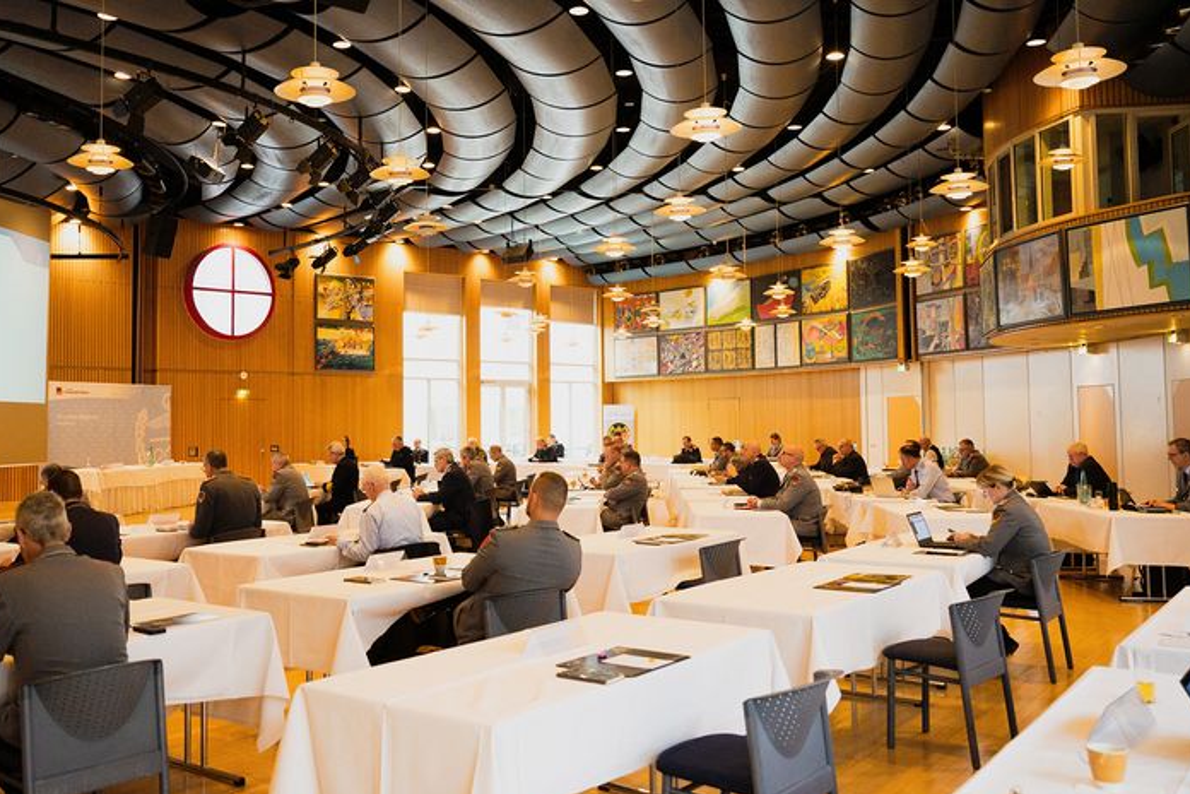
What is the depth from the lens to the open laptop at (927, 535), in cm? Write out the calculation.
Edges: (906, 514), (963, 552)
Real span parallel to the image plane ≈ 46.0 cm
Span in pixels = √((963 − 906)² + (552 − 514)²) = 69 px
Focal length ≈ 1000 px
Depth = focal length × real span ÷ span in pixels = 1000 × 46.0 ÷ 69 = 666.7 cm
